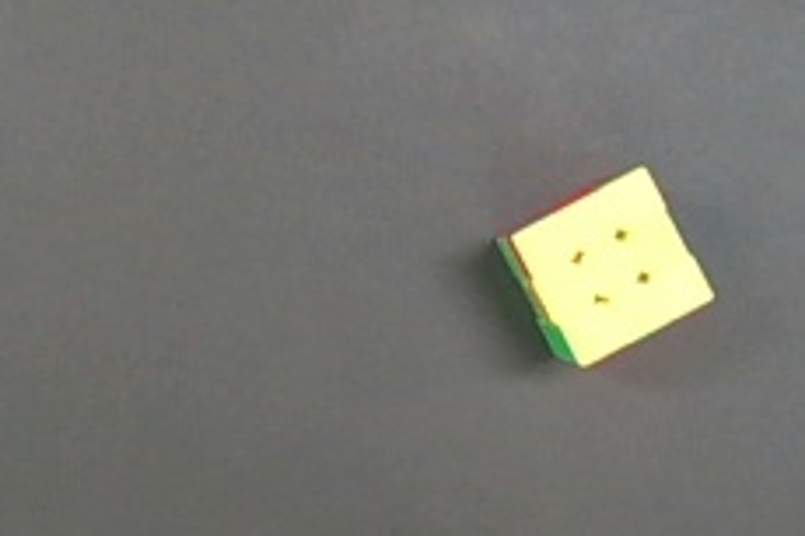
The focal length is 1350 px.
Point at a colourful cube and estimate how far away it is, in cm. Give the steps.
Location: (610, 275)
Edge pixels: (537, 306), (677, 233)
Span in the image = sqrt((677 - 537)^2 + (306 - 233)^2) = 158 px
True span ≈ 5.8 cm
Distance from the camera = focal length * true span / span in the image = 1350 * 5.8 / 158 = 49.6 cm
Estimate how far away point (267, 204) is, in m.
0.55
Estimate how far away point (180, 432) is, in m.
0.56
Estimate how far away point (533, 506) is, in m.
0.55
